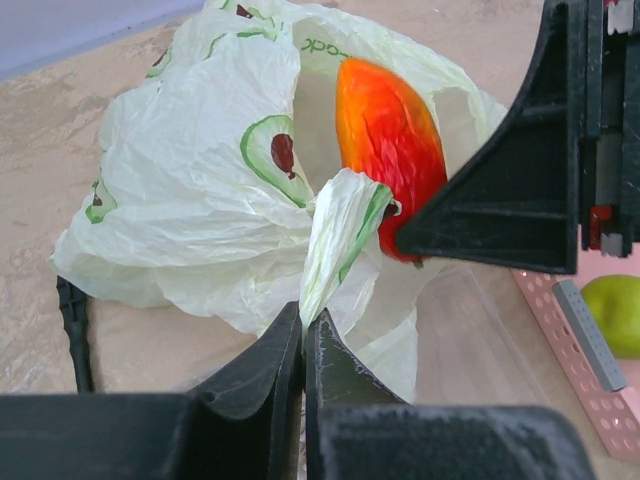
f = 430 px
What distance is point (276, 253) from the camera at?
8.3 in
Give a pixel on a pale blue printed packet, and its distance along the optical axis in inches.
The camera can't see the pale blue printed packet from here.
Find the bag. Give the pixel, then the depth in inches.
(341, 235), 5.3 in
